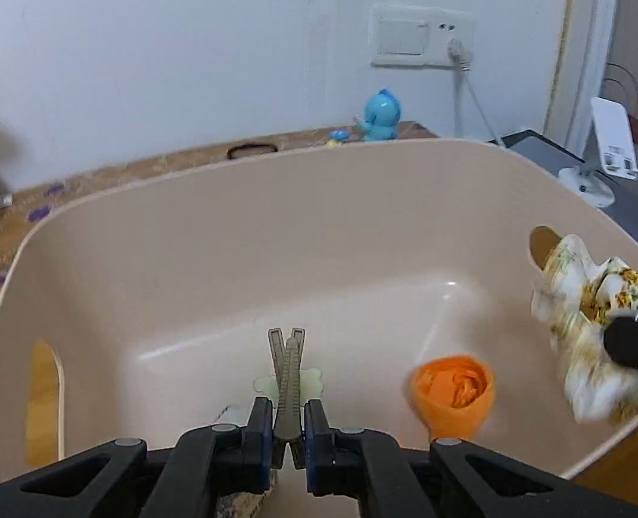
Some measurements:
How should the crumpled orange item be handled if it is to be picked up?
It should be grasped gently by a fold or an edge and lifted slowly.
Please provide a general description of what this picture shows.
The picture shows a black gripper reaching into a beige plastic tub beside a pale wall, with various household items in and around the tub.
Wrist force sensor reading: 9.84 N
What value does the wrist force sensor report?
The wrist force sensor reports 9.84 N.
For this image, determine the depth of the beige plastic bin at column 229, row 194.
25.0 cm
